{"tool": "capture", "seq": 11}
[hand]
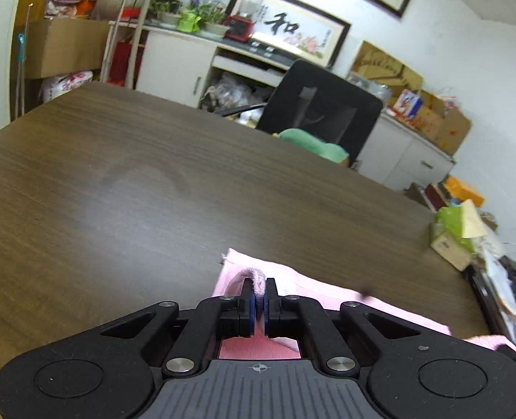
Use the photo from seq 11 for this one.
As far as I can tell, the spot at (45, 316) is 6 in from the camera.
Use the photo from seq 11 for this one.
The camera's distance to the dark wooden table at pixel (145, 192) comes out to 12 in.
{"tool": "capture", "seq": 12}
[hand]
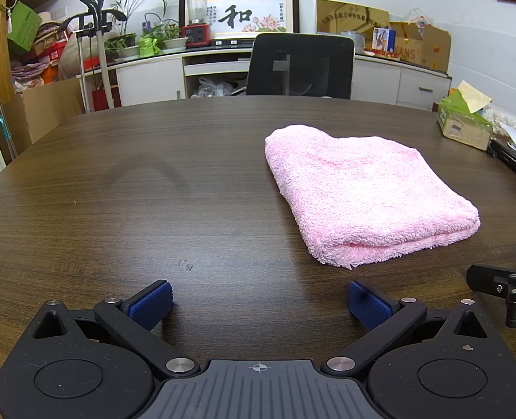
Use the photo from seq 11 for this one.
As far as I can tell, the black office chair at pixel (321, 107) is 42 in from the camera.
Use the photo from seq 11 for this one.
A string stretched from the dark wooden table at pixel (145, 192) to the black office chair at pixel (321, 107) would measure 37 in.
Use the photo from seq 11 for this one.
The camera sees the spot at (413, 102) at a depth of 58 in.
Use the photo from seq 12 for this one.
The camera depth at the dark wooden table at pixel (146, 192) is 10 in.
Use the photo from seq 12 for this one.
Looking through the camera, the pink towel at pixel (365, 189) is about 8 in away.
